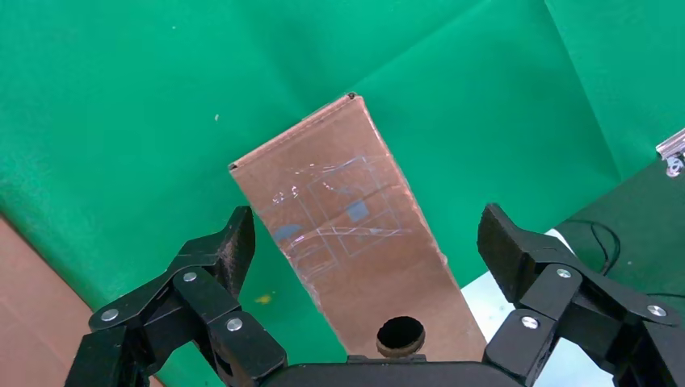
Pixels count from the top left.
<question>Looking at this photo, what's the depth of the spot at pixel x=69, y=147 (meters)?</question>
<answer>0.264 meters</answer>
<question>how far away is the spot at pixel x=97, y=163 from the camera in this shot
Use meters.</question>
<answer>0.271 meters</answer>
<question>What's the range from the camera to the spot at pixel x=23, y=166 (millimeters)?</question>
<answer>262 millimeters</answer>
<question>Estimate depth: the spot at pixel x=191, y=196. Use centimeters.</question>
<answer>29.0 centimeters</answer>
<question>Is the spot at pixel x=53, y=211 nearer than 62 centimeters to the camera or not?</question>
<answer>yes</answer>
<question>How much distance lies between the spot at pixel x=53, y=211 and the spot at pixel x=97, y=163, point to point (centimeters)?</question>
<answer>5.4 centimeters</answer>
